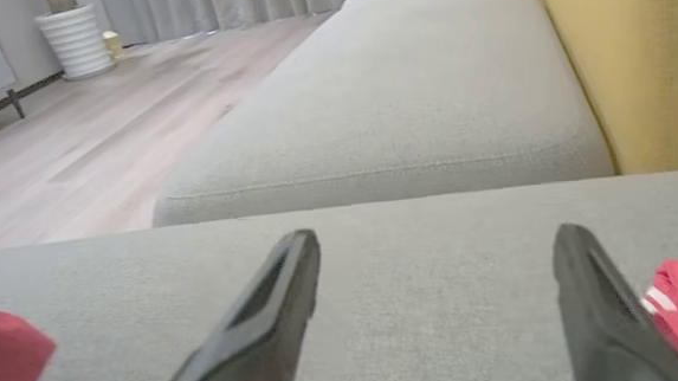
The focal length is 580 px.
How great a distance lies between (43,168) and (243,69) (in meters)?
1.039

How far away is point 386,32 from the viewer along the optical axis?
3.627ft

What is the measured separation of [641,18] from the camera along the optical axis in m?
0.511

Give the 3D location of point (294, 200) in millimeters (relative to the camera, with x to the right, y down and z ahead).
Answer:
(-50, 12, 683)

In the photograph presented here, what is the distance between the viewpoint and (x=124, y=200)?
1719mm

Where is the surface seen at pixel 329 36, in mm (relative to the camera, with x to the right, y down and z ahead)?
(-17, -320, 1229)

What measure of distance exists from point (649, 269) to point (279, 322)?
296 millimetres

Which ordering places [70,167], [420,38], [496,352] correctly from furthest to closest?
[70,167], [420,38], [496,352]

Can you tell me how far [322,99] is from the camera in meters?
0.819

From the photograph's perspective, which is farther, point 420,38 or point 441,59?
point 420,38

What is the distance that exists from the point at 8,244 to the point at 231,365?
176.8cm

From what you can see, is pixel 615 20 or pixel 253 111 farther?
pixel 253 111

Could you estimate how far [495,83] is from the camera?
74.5 centimetres

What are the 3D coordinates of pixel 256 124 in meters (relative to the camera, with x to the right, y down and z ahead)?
(-0.109, -0.088, 0.815)

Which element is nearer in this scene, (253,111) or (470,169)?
(470,169)

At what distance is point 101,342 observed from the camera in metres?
0.401

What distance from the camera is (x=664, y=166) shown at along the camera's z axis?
546mm

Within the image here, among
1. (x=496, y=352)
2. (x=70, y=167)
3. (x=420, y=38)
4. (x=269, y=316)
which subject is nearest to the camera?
(x=269, y=316)

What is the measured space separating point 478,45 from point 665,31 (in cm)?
43.2

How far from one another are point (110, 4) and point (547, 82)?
411.8 centimetres

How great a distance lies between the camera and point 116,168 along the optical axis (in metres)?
1.987

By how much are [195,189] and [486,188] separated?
35.0cm

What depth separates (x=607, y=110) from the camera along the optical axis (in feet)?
2.187
